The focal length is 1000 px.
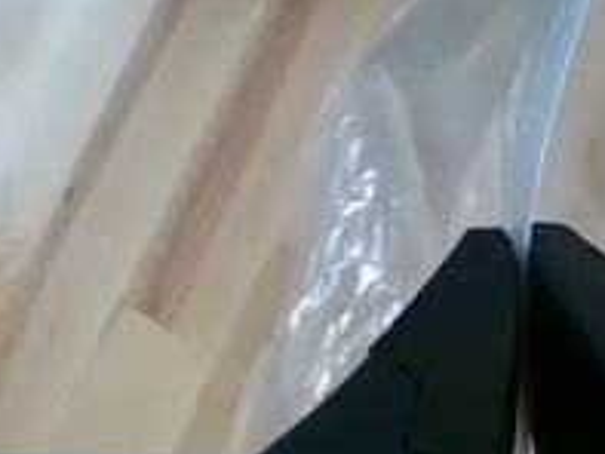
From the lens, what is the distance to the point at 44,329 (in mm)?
324

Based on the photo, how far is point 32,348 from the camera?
1.066ft

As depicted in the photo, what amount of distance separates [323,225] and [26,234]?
0.119 metres

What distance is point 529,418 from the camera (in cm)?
9.5

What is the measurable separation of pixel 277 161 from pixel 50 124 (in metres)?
0.099

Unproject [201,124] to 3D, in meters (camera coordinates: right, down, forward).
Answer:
(-0.030, -0.032, 0.305)

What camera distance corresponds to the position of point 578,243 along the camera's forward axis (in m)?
0.099

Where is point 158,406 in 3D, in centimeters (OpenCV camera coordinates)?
(-3.9, 4.9, 29.1)

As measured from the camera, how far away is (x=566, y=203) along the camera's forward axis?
23.3 centimetres

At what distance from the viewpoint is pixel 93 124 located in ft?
1.088

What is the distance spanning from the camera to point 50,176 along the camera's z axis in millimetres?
338

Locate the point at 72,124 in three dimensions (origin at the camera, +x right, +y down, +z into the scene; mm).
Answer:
(-75, -35, 337)

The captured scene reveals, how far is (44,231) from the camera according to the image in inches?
13.14

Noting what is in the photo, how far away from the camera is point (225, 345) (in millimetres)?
282
